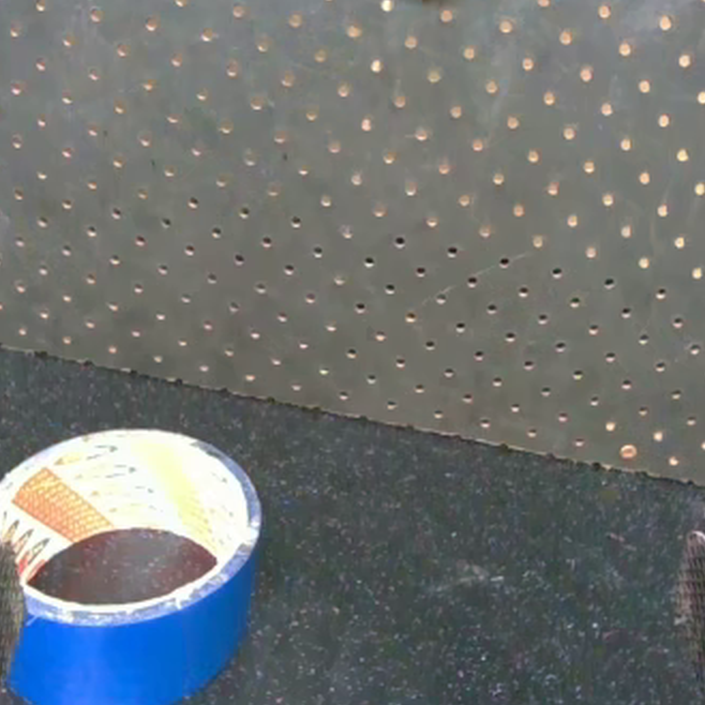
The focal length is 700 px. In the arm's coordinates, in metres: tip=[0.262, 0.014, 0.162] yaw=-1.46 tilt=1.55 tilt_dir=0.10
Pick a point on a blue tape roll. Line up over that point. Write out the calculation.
Blue tape roll: at (108, 658)
Where the gripper would land: below the image
Offset right in the image ~ -0.054 m
Offset up in the image ~ 0.063 m
Image right, in the arm's axes = (cos(yaw), sin(yaw)) = (cos(-1.46), sin(-1.46)) = (0.111, -0.994)
Image up, in the arm's axes = (-sin(yaw), cos(yaw)) = (0.994, 0.111)
Move = offset right * image right + offset up * image up = -0.054 * (0.111, -0.994) + 0.063 * (0.994, 0.111) = (0.057, 0.061) m
New position = tip + move = (0.262, 0.014) + (0.057, 0.061) = (0.319, 0.075) m
Length of the move = sqrt(0.057**2 + 0.061**2) = 0.083 m
Lined up already (within 0.02 m)? 0.083 >= 0.02, so no
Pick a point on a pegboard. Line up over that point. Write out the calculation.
Pegboard: at (583, 208)
Where the gripper would land: below the image
Offset right in the image ~ 0.109 m
Offset up in the image ~ 0.240 m
Image right, in the arm's axes = (cos(yaw), sin(yaw)) = (cos(-1.46), sin(-1.46)) = (0.111, -0.994)
Image up, in the arm's axes = (-sin(yaw), cos(yaw)) = (0.994, 0.111)
Move = offset right * image right + offset up * image up = 0.109 * (0.111, -0.994) + 0.240 * (0.994, 0.111) = (0.251, -0.082) m
New position = tip + move = (0.262, 0.014) + (0.251, -0.082) = (0.513, -0.068) m
Length of the move = sqrt(0.251**2 + (-0.082)**2) = 0.264 m
Lined up already (within 0.02 m)? 0.264 >= 0.02, so no
